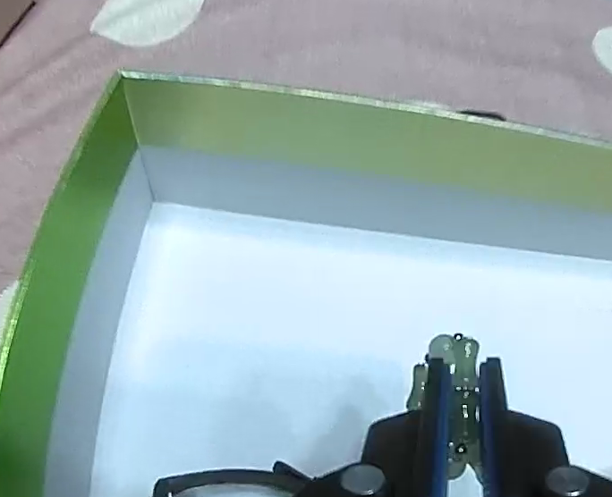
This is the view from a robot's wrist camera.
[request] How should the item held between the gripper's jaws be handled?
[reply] Hold it gently and lower it slowly so it isn't dropped or damaged.
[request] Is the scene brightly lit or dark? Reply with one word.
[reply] Bright
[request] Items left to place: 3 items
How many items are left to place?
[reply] There are 3 items left to place.
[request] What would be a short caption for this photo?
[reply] Gripper holding beads over an open box
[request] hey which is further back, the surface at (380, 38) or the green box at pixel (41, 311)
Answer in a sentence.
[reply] Comparing how far the surface at (380, 38) and the green box at pixel (41, 311) are from the camera, the farther is the surface at (380, 38).
